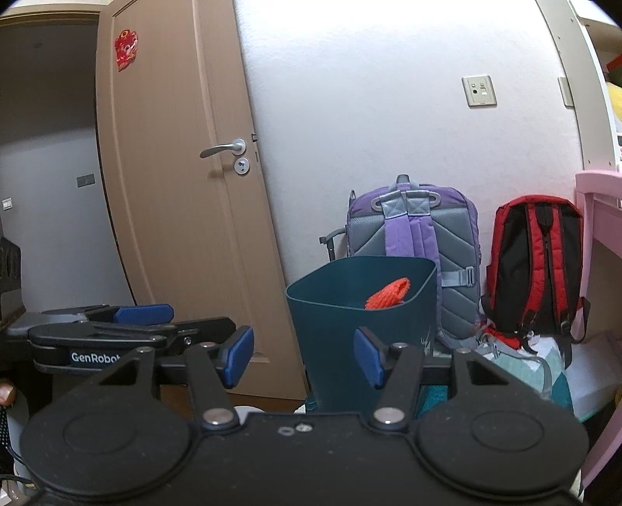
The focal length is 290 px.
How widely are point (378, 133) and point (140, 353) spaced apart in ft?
2.61

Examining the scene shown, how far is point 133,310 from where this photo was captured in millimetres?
190

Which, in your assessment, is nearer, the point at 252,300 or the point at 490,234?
the point at 490,234

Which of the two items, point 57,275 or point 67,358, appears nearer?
point 67,358

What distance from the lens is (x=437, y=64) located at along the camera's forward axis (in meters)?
0.57

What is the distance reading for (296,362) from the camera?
1.05 meters

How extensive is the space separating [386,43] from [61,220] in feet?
7.49

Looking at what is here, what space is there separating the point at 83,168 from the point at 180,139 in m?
1.61

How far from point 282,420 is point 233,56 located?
1.02 m

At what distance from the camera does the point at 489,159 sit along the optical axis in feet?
1.96

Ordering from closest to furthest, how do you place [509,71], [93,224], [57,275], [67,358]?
[67,358]
[509,71]
[57,275]
[93,224]

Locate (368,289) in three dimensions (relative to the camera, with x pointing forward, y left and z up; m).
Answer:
(0.584, -0.127, -0.049)

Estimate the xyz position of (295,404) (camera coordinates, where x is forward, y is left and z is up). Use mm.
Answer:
(1086, 44, -567)

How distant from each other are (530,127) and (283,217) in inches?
32.07

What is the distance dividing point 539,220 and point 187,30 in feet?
4.11

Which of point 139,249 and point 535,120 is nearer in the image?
point 535,120

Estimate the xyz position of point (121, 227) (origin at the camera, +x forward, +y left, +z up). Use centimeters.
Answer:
(106.1, 79.1, 15.9)

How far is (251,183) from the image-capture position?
0.86m

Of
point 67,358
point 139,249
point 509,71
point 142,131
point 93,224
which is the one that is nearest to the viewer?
point 67,358

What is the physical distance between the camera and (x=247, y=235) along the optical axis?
0.93 meters

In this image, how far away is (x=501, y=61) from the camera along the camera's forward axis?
1.558 feet

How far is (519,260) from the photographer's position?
0.56 metres

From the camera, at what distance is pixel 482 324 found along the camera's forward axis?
0.61 meters
